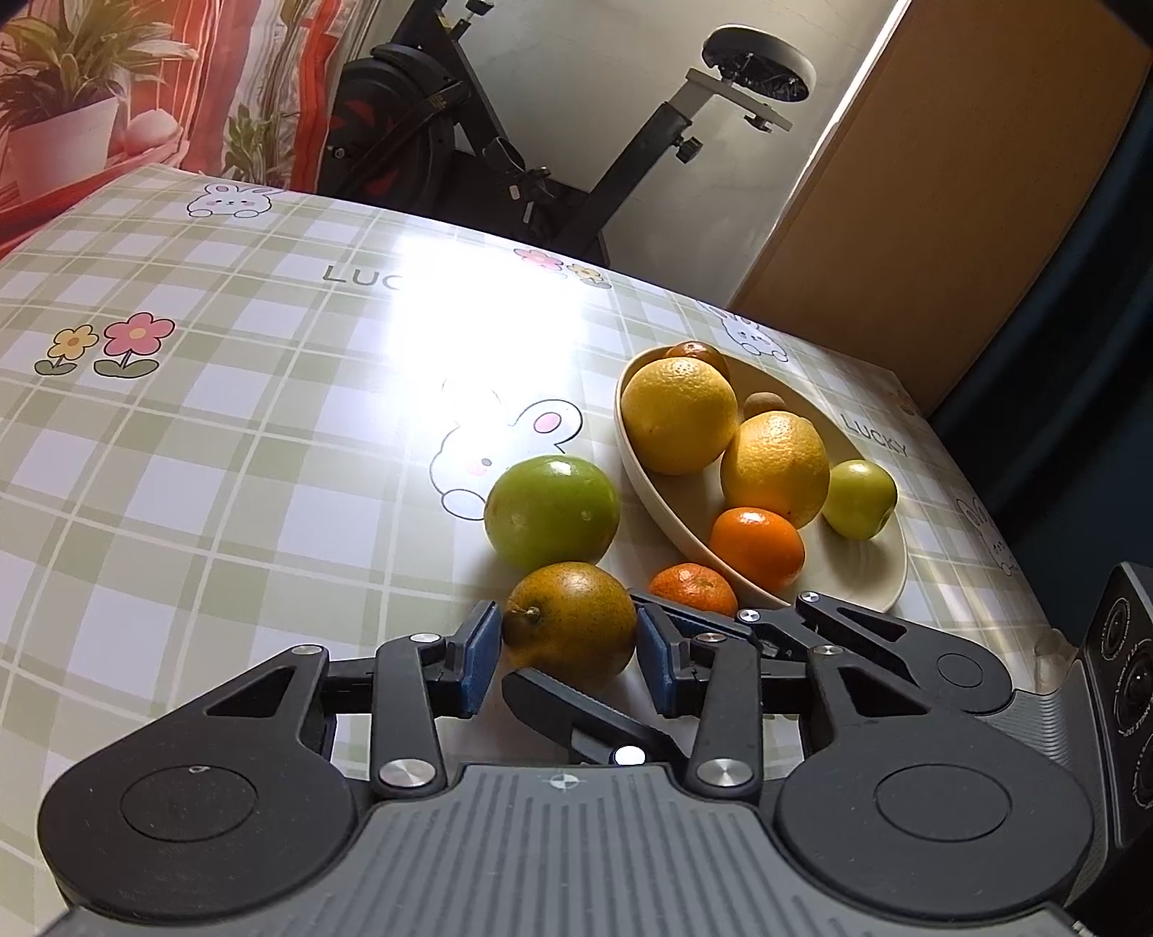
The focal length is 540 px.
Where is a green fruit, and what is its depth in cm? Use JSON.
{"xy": [554, 509], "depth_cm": 17.6}
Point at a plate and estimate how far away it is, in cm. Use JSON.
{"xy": [855, 571], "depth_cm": 26.9}
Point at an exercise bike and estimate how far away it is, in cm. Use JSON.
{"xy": [402, 105], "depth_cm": 87.0}
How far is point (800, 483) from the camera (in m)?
0.222
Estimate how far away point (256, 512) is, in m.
0.174
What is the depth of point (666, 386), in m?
0.229
